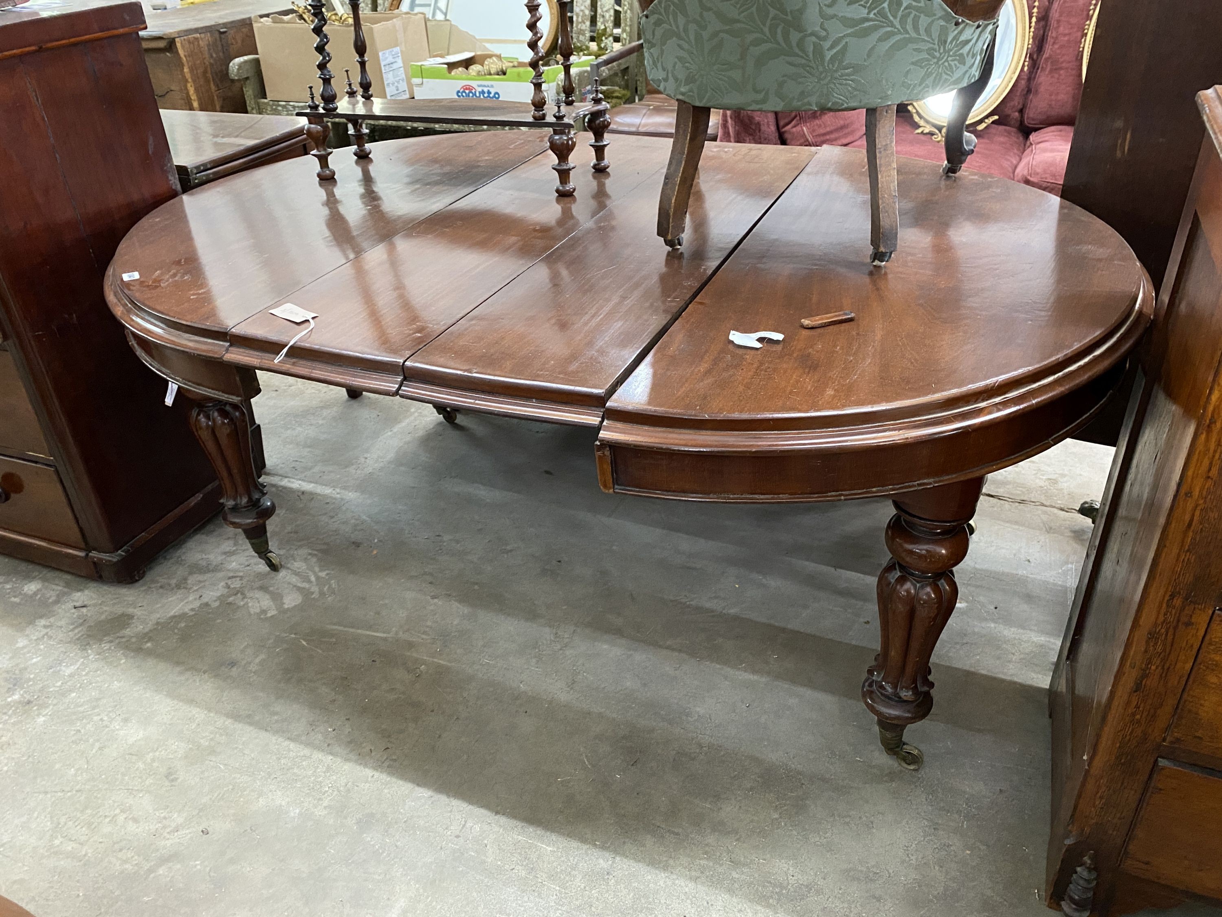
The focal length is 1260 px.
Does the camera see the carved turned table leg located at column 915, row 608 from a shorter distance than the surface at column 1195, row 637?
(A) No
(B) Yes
(A)
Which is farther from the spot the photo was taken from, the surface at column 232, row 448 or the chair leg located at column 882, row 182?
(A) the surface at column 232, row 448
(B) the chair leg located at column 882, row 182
(A)
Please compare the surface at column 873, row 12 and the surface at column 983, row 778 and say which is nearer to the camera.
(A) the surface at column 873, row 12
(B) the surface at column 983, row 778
(A)
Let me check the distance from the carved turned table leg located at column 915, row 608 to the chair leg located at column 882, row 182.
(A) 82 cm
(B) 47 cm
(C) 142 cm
(A)
